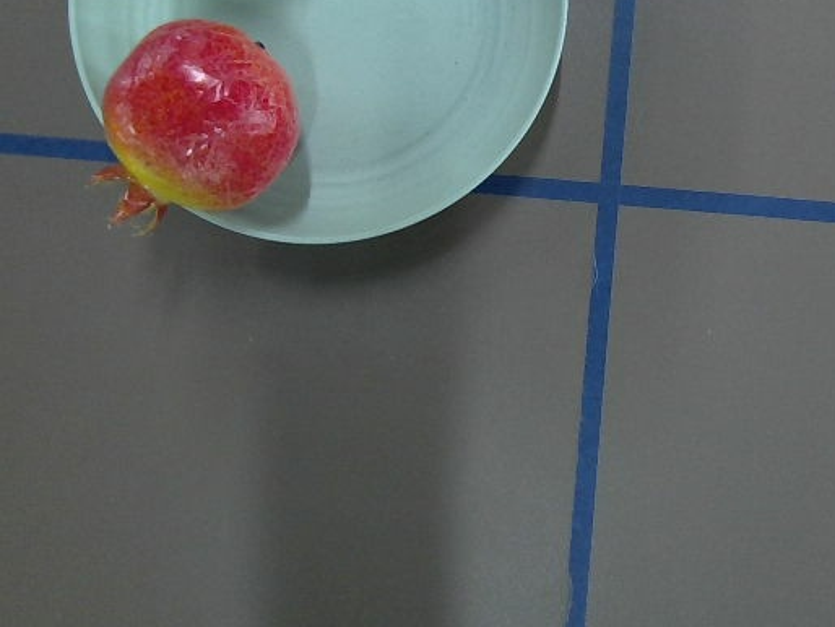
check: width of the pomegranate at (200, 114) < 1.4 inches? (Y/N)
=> N
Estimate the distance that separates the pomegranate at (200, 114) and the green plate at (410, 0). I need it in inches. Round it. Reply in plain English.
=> Approximately 5 inches.
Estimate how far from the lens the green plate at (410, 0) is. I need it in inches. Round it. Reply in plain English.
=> It's 15 inches away.
